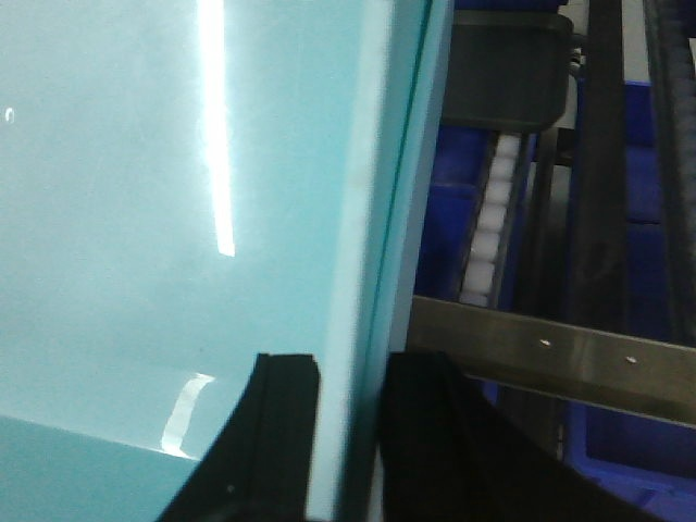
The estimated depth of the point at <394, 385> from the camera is 0.102 metres.
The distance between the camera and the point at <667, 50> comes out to 0.614 metres.
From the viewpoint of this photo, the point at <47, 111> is 0.215 metres away.
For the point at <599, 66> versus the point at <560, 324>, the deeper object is the point at <599, 66>.
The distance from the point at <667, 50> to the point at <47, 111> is 0.648 metres.
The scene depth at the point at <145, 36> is 0.199 metres.
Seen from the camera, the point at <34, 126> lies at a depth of 0.218 metres.
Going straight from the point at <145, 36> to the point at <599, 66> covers 0.539 metres.
